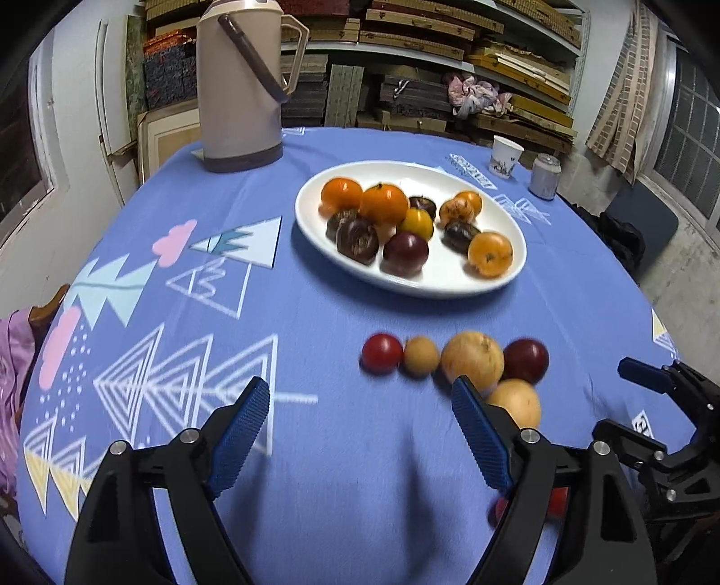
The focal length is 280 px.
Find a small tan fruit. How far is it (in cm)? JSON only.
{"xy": [420, 355], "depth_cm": 17.7}
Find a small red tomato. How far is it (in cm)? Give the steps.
Position in the image: (382, 353)
Endpoints: (375, 375), (388, 334)
Span in the image = sqrt((388 - 375)^2 + (375 - 334)^2) = 43 px
Real span ≈ 2.9 cm
Depth = focal length * real span / span in the image = 280 * 2.9 / 43 = 18.9 cm
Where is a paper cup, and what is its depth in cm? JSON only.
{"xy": [507, 158], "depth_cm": 47.1}
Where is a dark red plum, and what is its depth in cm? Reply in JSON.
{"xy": [526, 359], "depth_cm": 17.1}
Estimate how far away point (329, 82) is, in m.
1.04
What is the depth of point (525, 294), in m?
0.26
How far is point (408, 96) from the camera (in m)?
1.09
